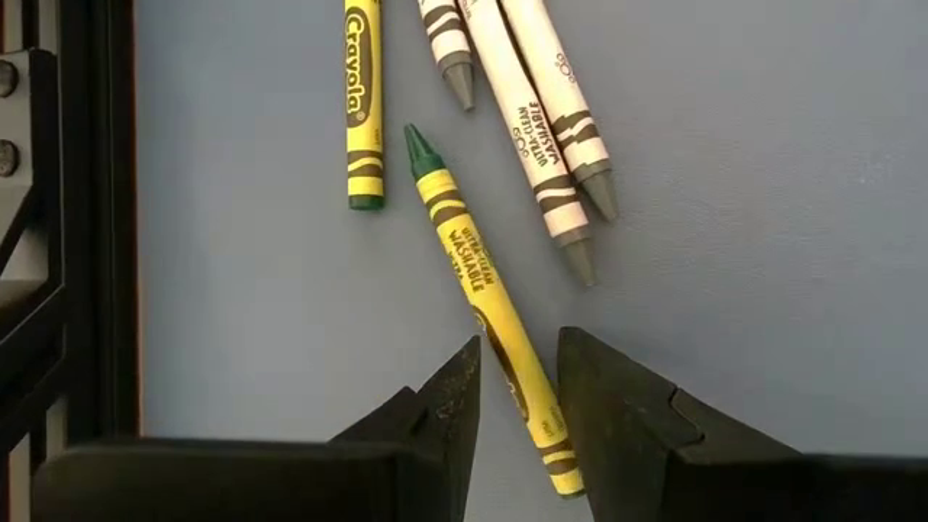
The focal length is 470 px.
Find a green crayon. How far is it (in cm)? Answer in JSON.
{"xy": [486, 308], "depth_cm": 10.9}
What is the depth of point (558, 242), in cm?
10.6
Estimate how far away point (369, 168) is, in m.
0.116
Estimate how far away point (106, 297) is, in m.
0.136
